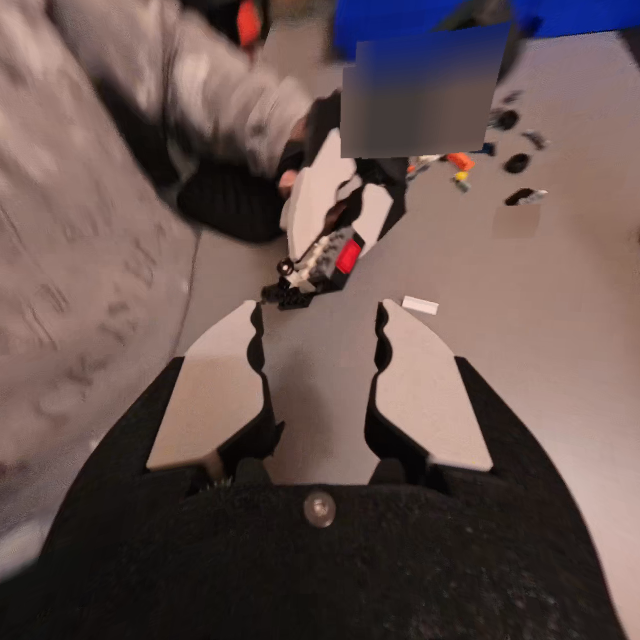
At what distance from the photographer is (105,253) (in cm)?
21.6

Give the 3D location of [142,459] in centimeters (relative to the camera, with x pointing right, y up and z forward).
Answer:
(-4.0, -3.2, 6.1)

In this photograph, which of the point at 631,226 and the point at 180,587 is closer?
the point at 180,587

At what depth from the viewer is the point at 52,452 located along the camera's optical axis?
194 mm

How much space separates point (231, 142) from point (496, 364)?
14.32 inches

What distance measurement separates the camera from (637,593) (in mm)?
165

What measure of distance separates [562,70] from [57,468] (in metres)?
0.726

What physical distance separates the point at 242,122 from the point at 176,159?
128 mm

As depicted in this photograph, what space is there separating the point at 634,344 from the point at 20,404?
0.454 m

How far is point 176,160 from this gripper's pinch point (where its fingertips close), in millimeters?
353

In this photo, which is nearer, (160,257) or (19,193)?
(19,193)

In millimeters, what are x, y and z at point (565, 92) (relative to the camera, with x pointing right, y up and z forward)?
(325, 301, 356)

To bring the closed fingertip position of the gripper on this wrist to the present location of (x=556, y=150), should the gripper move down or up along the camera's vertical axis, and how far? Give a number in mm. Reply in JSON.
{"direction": "up", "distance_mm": 194}

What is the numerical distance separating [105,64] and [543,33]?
590 millimetres

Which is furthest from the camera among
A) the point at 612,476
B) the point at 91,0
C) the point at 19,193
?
the point at 91,0

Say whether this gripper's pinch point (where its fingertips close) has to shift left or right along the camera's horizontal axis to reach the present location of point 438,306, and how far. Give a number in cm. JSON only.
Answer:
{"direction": "right", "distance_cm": 11.6}

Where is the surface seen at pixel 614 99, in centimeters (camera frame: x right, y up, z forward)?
(37.1, 27.7, 33.8)

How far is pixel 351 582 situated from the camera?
0.041 m

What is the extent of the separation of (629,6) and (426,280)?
503 mm

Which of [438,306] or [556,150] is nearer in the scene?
[438,306]

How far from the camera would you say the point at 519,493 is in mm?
55

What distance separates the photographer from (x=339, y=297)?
285mm

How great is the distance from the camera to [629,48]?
0.372 metres

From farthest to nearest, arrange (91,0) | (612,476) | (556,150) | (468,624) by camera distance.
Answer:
(556,150)
(91,0)
(612,476)
(468,624)

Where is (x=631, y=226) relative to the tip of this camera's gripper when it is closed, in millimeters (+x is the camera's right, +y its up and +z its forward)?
(310, 85, 123)

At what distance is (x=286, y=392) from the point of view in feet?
0.827

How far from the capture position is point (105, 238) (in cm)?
21.7
